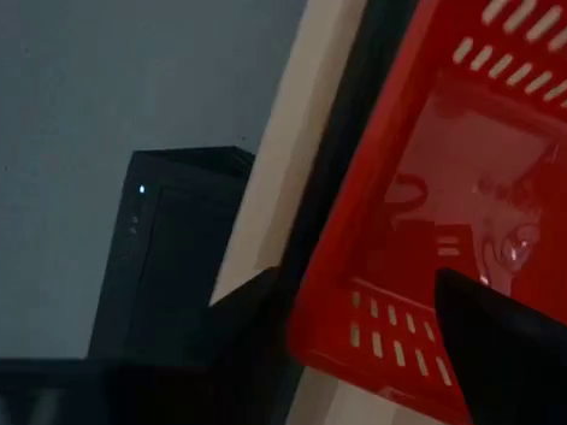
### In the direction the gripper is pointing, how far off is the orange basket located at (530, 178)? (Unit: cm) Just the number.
4.3

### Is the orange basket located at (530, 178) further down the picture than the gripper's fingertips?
no

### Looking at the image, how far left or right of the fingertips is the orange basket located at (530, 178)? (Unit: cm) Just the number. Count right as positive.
6.3

